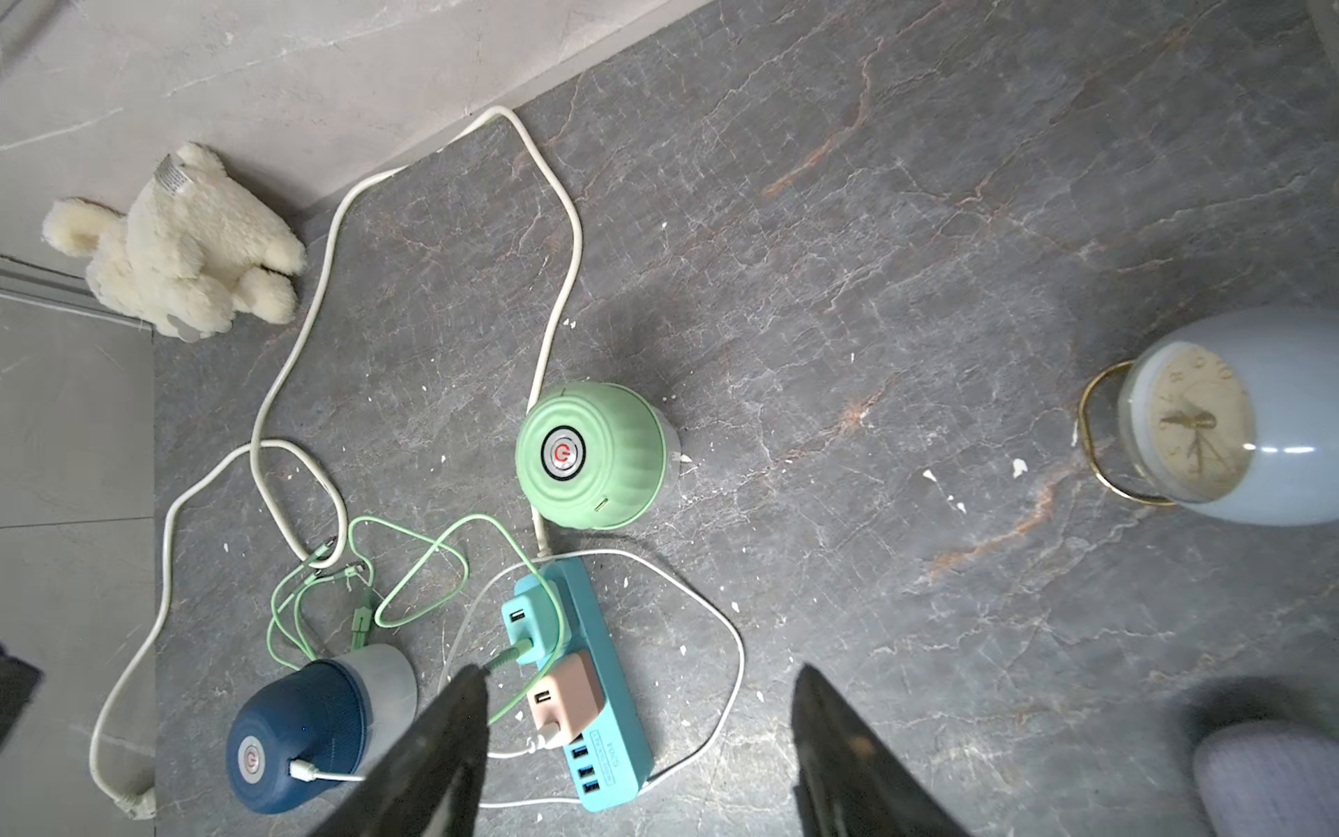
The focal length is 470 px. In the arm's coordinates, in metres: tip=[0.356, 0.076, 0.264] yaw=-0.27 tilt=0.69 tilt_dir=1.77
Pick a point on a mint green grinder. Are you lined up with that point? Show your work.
Mint green grinder: at (597, 446)
Going straight down, the gripper lands at: (771, 547)
Gap right in the picture ≈ -0.081 m
Gap up in the picture ≈ 0.059 m
Picture right, in the arm's axes = (cos(yaw), sin(yaw)) = (cos(-0.27), sin(-0.27)) = (0.964, -0.267)
Picture up, in the arm's axes = (-sin(yaw), cos(yaw)) = (0.267, 0.964)
Move = gap right × picture right + gap up × picture up = -0.081 × (0.964, -0.267) + 0.059 × (0.267, 0.964) = (-0.062, 0.079) m
Goal = tip + move = (0.356, 0.076) + (-0.062, 0.079) = (0.294, 0.155) m
Distance to move = √((-0.062)² + 0.079²) = 0.100 m
Lined up (within 0.02 m)? 0.100 ≥ 0.02, so no
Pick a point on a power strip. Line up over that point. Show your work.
Power strip: at (607, 754)
Going straight down, the gripper lands at: (771, 547)
Gap right in the picture ≈ -0.112 m
Gap up in the picture ≈ -0.134 m
Picture right, in the arm's axes = (cos(yaw), sin(yaw)) = (cos(-0.27), sin(-0.27)) = (0.964, -0.267)
Picture up, in the arm's axes = (-sin(yaw), cos(yaw)) = (0.267, 0.964)
Move = gap right × picture right + gap up × picture up = -0.112 × (0.964, -0.267) + (-0.134) × (0.267, 0.964) = (-0.144, -0.099) m
Goal = tip + move = (0.356, 0.076) + (-0.144, -0.099) = (0.212, -0.023) m
Distance to move = √((-0.144)² + (-0.099)²) = 0.175 m
Lined up before the move (within 0.02 m)? 0.175 ≥ 0.02, so no
